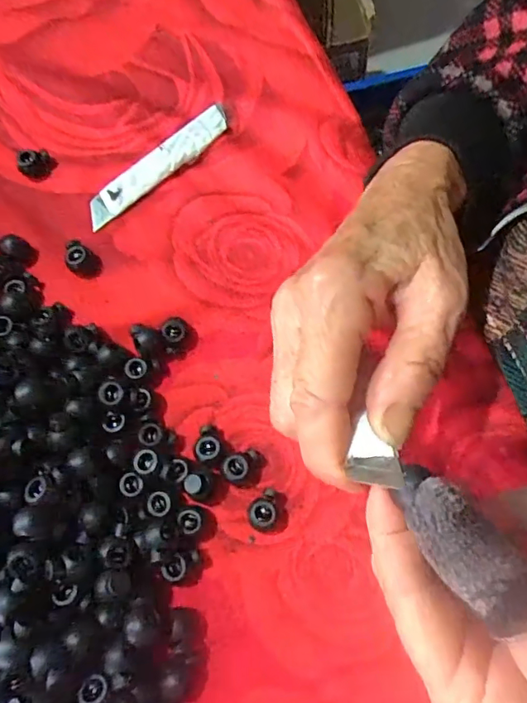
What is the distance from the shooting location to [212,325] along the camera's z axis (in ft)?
0.903

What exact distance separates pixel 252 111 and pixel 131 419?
0.645 ft

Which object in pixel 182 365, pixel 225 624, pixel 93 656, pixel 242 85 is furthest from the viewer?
pixel 242 85

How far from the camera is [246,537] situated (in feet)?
0.800

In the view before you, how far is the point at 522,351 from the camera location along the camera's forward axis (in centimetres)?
23.9

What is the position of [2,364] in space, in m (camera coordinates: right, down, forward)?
(-0.123, 0.006, 0.241)

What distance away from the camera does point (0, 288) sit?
10.68 inches

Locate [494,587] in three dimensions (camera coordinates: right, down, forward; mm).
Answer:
(67, 68, 147)

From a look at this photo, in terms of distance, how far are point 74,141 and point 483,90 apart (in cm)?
23.3

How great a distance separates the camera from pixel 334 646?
0.227 metres

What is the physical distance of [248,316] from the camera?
0.905 feet

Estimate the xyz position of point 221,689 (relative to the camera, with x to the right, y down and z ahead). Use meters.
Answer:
(-0.018, 0.146, 0.222)

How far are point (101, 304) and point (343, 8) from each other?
0.825 meters

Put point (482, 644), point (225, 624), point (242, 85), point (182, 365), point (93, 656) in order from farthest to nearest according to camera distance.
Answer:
point (242, 85) > point (182, 365) > point (225, 624) > point (93, 656) > point (482, 644)

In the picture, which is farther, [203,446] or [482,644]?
[203,446]

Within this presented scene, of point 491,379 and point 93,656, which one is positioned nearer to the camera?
point 93,656

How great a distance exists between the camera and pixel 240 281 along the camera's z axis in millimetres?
276

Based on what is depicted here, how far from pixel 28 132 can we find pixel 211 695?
1.069ft

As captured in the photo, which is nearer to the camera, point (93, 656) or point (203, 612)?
point (93, 656)

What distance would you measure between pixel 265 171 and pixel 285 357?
0.489 ft

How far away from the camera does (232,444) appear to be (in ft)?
0.852

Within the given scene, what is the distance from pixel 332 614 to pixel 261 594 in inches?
1.29

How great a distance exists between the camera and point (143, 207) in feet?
0.964
